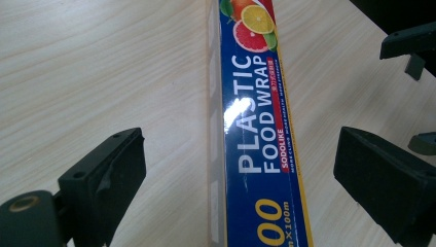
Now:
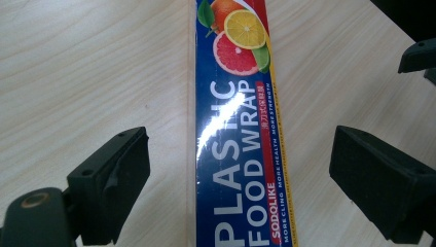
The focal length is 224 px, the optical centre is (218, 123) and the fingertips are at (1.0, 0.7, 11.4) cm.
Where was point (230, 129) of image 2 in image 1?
[247, 90]
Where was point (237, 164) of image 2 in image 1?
[253, 114]
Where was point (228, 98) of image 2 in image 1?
[246, 68]
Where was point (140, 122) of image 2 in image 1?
[168, 95]
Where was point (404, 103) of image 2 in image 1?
[388, 92]
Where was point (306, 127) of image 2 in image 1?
[306, 106]
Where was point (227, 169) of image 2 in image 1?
[247, 117]
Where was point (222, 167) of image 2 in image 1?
[243, 116]
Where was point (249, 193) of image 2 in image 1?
[264, 136]
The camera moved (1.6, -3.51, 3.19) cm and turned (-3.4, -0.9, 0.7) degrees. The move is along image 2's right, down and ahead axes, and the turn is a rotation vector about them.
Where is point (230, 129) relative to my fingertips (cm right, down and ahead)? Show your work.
In image 1: (247, 90)
Lens distortion: small
Corrected for the turn = (247, 90) rotated by (3.4, 0.9, -0.7) degrees = (250, 76)
Parallax in y = 76 - 129 = -53 px
Pixels from centre = 76 - 123 = -47 px
Depth = (focal length * move down - pixels from centre * move ahead) / parallax = (224 * (-3.51) - (-47) * 3.19) / (-53) = (-786.24 - (-149.93)) / (-53) = -636.31 / (-53) = 12.0 cm
Right of the camera = (x - centre x) * depth / focal length = (230 - 218) * 12.0 / 224 = 0.6 cm
Down from the camera = (y - centre y) * depth / focal length = (129 - 123) * 12.0 / 224 = 0.3 cm
From the fingertips = (right, down, depth) - fingertips = (0.6, 0.3, 12.0) - (1.0, 0.7, 11.4) = (-0.4, -0.4, 0.6) cm
Between the fingers? maybe
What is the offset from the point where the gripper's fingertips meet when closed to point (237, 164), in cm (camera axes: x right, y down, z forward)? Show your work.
In image 1: (253, 114)
Lens distortion: small
Corrected for the turn = (253, 114) rotated by (3.4, 0.9, -0.7) degrees = (257, 100)
Parallax in y = 100 - 164 = -64 px
Pixels from centre = 100 - 123 = -23 px
Depth = (focal length * move down - pixels from centre * move ahead) / parallax = (224 * (-3.51) - (-23) * 3.19) / (-64) = (-786.24 - (-73.37)) / (-64) = -712.87 / (-64) = 11.1 cm
Right of the camera = (x - centre x) * depth / focal length = (237 - 218) * 11.1 / 224 = 0.9 cm
Down from the camera = (y - centre y) * depth / focal length = (164 - 123) * 11.1 / 224 = 2.0 cm
From the fingertips = (right, down, depth) - fingertips = (0.9, 2.0, 11.1) - (1.0, 0.7, 11.4) = (-0.1, 1.3, -0.3) cm
Between the fingers? maybe
